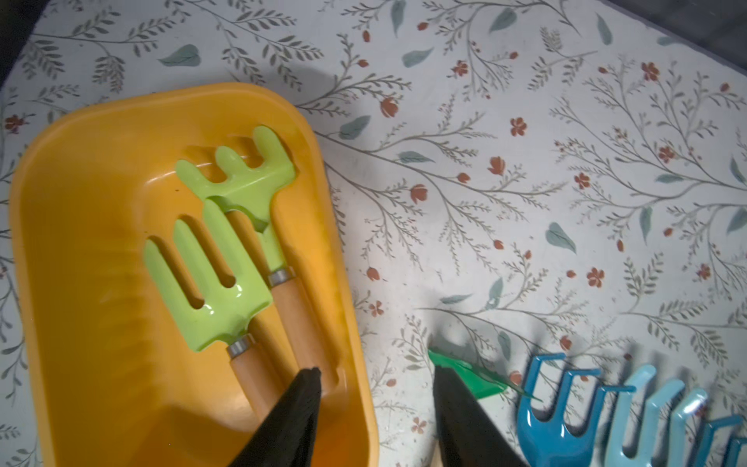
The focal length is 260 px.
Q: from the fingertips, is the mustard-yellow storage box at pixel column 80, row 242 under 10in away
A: Yes.
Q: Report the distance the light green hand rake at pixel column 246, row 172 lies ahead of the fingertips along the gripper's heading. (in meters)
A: 0.129m.
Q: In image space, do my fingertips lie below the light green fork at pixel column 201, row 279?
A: Yes.
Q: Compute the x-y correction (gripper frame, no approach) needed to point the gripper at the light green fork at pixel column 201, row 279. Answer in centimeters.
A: 12.7cm to the left, 2.9cm down.
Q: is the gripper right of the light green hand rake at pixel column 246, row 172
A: Yes.
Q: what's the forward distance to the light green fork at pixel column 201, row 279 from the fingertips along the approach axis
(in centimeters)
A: 9.7cm.
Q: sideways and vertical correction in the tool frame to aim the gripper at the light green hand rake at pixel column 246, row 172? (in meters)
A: 0.093m to the left, 0.038m up.
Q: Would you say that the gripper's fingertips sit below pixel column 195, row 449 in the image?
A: No.
